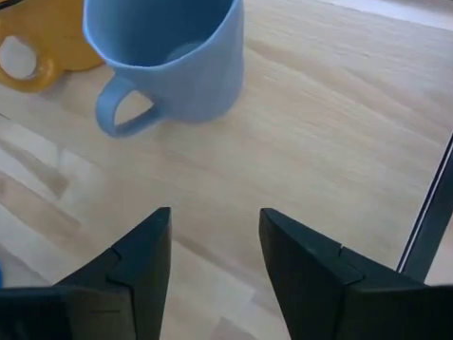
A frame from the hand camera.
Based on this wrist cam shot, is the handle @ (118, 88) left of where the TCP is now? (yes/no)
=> yes
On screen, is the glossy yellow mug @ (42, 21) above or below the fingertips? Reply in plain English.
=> In the camera image, the glossy yellow mug @ (42, 21) is above the fingertips.
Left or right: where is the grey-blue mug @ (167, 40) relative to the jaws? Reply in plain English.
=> Measured against the claw, the grey-blue mug @ (167, 40) lies left.
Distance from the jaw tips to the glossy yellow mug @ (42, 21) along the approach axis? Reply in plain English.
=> The along-axis distance from the fingertips to the glossy yellow mug @ (42, 21) works out to 15.2cm.
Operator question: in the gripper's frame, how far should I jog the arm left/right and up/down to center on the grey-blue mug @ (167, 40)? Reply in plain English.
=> The alignment correction needed for the grey-blue mug @ (167, 40) in the gripper's own frame is 3.0cm left and 6.3cm up.
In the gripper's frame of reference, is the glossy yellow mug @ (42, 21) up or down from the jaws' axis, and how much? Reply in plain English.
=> In gripper coordinates, the vertical correction needed to align with the glossy yellow mug @ (42, 21) is 7.6cm up.
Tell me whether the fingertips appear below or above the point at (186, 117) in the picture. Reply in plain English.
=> The fingertips appear below the point at (186, 117) in the picture.
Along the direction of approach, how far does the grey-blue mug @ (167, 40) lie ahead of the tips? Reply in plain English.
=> The approach-axis offset between the TCP and the grey-blue mug @ (167, 40) is 14.1cm.
